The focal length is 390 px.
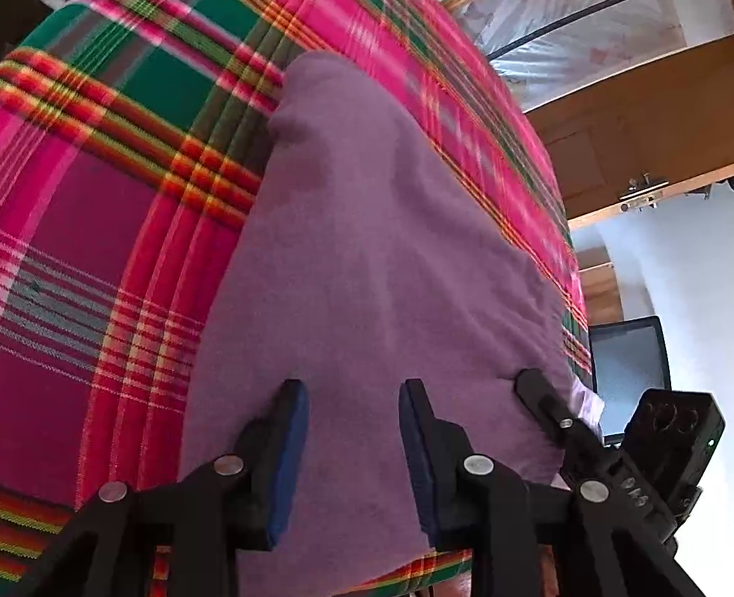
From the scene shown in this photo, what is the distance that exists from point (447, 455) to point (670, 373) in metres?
1.394

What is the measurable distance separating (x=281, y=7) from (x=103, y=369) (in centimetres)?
23.4

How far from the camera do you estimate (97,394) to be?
93 millimetres

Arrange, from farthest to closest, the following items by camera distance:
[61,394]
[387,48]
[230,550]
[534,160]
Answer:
[534,160] → [387,48] → [61,394] → [230,550]

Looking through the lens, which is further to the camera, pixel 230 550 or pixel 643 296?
pixel 643 296

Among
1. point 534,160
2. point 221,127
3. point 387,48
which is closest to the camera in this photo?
point 221,127

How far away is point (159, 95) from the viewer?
127 mm

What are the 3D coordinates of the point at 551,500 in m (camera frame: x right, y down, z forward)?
(0.040, 0.044, 0.070)

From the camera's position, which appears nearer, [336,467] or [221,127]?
[336,467]

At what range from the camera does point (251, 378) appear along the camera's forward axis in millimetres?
115

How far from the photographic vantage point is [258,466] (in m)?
0.078

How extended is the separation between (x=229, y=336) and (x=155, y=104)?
9.9 cm

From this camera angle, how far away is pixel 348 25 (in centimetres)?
25.1

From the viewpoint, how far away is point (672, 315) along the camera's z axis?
1.111m

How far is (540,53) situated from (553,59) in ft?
0.267

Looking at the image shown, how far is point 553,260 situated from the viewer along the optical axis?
0.515m

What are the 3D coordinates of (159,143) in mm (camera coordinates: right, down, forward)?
(-79, -59, 125)

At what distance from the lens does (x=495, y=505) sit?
2.58 inches

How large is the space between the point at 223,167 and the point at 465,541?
0.153m

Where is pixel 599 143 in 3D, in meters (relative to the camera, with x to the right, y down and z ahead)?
(0.933, -0.609, 1.259)

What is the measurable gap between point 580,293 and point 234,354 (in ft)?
2.171

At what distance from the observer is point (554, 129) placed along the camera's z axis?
1559 mm

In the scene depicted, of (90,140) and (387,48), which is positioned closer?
(90,140)
